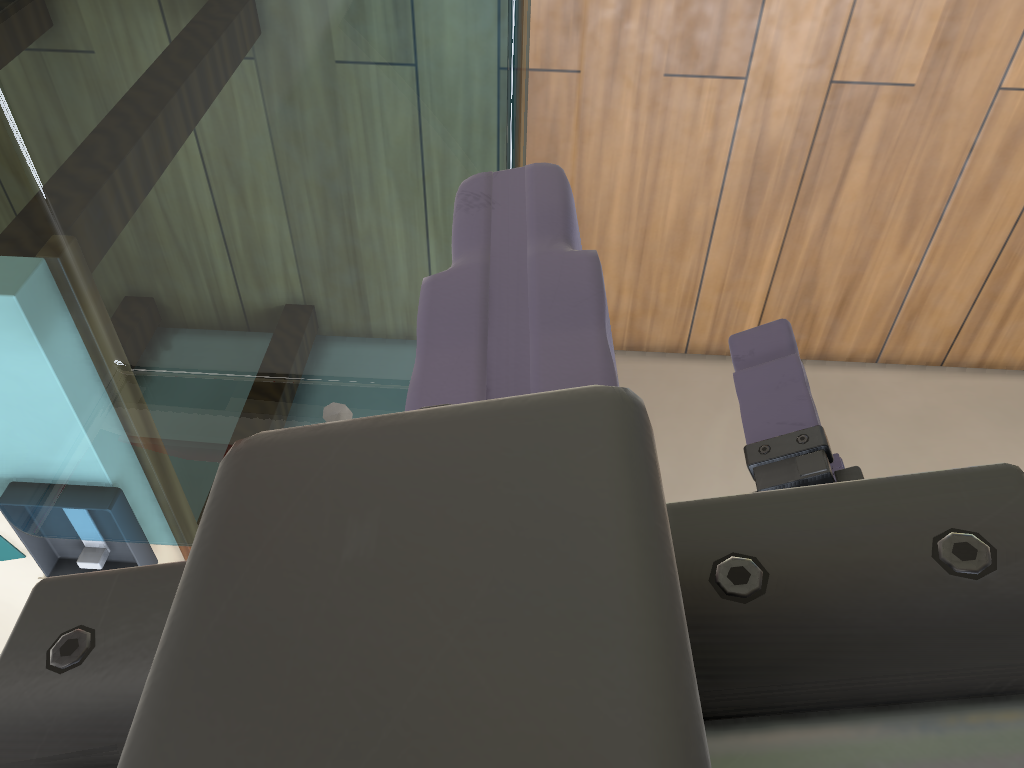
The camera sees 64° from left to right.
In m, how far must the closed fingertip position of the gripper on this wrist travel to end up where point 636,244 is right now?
1.391

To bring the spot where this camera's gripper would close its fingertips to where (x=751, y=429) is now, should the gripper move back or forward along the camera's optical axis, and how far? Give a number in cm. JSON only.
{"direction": "forward", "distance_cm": 18.2}

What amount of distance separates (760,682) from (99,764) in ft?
0.178

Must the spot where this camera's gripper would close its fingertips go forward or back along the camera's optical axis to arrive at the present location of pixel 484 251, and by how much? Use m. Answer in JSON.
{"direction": "back", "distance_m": 0.028}

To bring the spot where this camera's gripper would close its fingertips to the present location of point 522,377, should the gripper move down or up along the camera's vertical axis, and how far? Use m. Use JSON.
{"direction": "down", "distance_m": 0.028}

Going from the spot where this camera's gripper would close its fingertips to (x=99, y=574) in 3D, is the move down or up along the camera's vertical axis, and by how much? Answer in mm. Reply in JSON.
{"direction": "down", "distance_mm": 48}

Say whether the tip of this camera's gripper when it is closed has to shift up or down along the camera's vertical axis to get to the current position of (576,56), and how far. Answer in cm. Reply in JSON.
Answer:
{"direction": "up", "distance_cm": 48.1}

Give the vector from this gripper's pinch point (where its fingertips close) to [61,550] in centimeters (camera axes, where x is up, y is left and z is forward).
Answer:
(-22.0, 51.9, 78.2)

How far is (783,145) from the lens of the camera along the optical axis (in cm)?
135.6

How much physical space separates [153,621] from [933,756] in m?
0.066

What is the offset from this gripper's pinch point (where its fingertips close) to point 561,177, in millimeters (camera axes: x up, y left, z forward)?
(7, -6, -15)

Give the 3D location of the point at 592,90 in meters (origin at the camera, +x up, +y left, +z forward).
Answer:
(0.470, -0.129, 1.309)

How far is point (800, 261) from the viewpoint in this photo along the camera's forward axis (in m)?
1.514

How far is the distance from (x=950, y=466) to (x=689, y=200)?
0.675 metres

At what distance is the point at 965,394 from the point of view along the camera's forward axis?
5.293ft

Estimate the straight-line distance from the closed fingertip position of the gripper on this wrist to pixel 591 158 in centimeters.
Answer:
129.4

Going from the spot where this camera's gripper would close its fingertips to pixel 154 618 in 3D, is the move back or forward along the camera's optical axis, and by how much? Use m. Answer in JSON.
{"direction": "back", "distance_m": 0.079}

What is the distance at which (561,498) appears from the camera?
50mm

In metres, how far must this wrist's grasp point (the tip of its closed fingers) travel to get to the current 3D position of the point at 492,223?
0.023

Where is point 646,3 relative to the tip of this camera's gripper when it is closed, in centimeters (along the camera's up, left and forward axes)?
(53.5, -19.7, 105.6)
